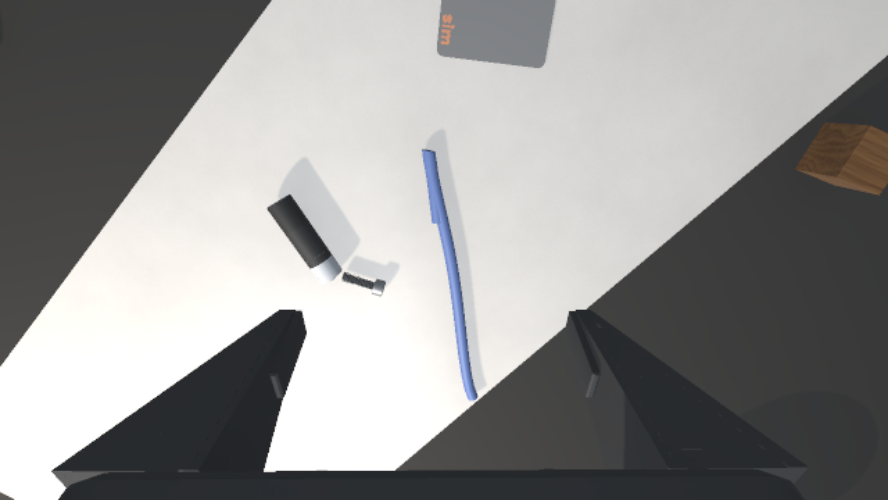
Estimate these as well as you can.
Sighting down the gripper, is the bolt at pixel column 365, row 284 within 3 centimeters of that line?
no
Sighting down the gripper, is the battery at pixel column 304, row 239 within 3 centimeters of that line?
no
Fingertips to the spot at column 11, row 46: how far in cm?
about 25.0 centimeters
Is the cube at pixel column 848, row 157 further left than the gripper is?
no
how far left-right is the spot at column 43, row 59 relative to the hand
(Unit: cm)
left 19.0 centimeters
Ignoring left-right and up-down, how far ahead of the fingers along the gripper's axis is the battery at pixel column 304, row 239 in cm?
about 10.1 centimeters
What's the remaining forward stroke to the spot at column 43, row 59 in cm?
about 13.5 centimeters
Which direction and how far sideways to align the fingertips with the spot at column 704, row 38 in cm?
right 13.2 centimeters
